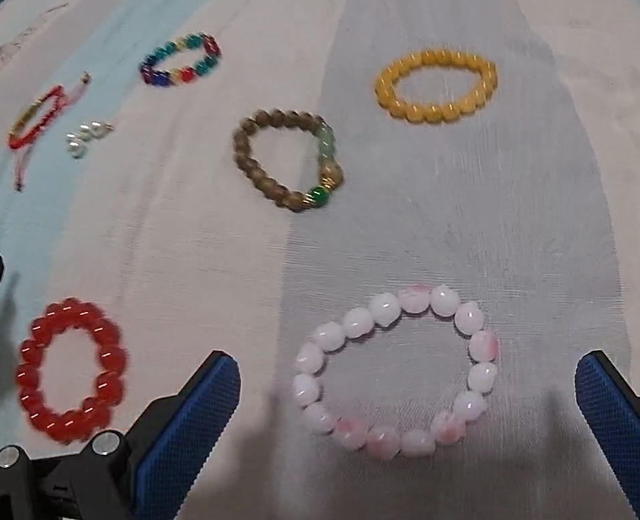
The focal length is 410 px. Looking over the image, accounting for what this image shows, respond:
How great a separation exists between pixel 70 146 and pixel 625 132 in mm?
357

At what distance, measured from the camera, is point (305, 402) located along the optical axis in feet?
0.483

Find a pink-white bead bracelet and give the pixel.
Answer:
(399,372)

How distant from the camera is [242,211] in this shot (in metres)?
0.194

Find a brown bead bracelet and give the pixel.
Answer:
(287,168)

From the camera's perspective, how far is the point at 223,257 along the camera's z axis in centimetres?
18.4

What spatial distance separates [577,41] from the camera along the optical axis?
22.7 centimetres

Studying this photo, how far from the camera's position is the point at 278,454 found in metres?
0.142

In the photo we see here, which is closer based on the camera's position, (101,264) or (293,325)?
(293,325)

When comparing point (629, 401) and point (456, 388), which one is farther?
point (456, 388)

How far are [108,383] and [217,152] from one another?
0.424 ft

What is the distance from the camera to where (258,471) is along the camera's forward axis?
140 millimetres

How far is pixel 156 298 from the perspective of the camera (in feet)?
0.595

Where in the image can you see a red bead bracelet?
(70, 372)

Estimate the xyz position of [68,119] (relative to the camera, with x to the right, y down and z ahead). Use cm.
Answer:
(-20.3, -10.2, 26.6)

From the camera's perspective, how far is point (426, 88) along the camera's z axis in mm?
216

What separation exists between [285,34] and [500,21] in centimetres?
15.9

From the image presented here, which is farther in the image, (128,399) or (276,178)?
(276,178)

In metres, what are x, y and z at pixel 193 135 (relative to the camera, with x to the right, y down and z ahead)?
(-0.076, -0.070, 0.226)

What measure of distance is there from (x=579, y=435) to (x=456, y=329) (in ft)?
0.214
